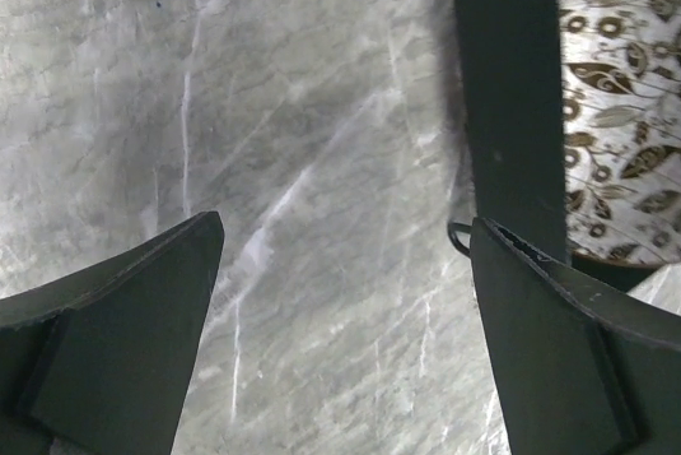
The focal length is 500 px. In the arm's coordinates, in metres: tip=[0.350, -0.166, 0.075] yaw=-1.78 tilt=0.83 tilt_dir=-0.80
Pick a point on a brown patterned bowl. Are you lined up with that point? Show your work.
Brown patterned bowl: pixel (666, 126)
Where the gripper would land if lowered straight down: (272, 182)
Offset right in the image ≈ 0.145 m
Offset up in the image ≈ 0.023 m
Image right, in the arm's axes = (cos(yaw), sin(yaw)) = (cos(-1.78), sin(-1.78)) = (-0.208, -0.978)
Image up, in the arm's axes = (-sin(yaw), cos(yaw)) = (0.978, -0.208)
Move = offset right · image right + offset up · image up = 0.145 · (-0.208, -0.978) + 0.023 · (0.978, -0.208) = (-0.008, -0.147) m
Goal = tip + move = (0.350, -0.166) + (-0.008, -0.147) = (0.342, -0.313) m
Distance to move = √((-0.008)² + (-0.147)²) = 0.147 m
Lined up (within 0.02 m)? 0.147 ≥ 0.02, so no
